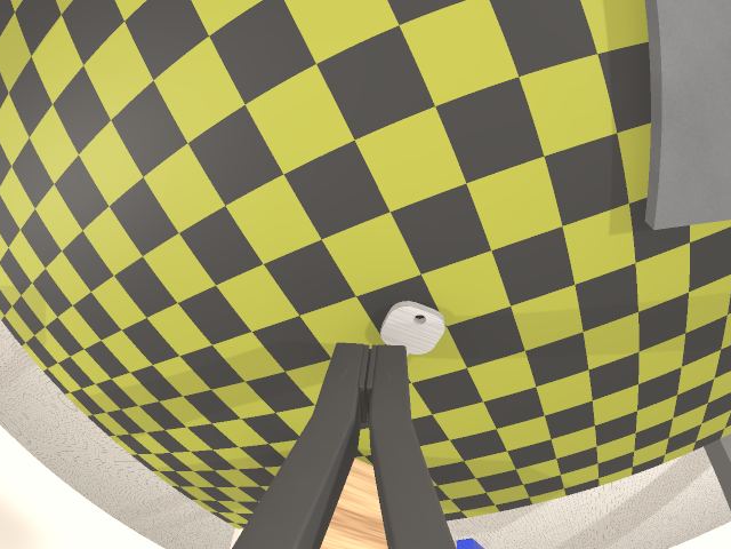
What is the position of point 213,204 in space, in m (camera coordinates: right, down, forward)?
(-0.047, -0.021, 0.112)

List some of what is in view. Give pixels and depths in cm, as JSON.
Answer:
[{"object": "key", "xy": [412, 327], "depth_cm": 12.5}]

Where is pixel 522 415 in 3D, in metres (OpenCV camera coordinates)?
(0.066, 0.061, 0.150)

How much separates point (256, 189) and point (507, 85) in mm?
74

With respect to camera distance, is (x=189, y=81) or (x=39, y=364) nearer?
(x=189, y=81)

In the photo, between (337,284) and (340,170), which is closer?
(340,170)

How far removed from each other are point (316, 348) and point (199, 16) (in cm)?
11.4

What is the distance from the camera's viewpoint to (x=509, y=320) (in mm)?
122

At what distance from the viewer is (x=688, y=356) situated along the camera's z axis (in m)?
0.12

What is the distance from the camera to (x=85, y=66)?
0.295ft

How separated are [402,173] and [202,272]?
76 millimetres

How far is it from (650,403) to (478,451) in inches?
3.44

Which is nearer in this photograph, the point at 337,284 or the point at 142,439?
the point at 337,284

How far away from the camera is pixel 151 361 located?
16.2 centimetres

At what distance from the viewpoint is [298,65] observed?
0.09 meters

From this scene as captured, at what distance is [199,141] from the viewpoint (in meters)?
0.10

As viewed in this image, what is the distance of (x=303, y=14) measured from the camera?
8.0 centimetres

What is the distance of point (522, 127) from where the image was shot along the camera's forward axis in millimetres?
88
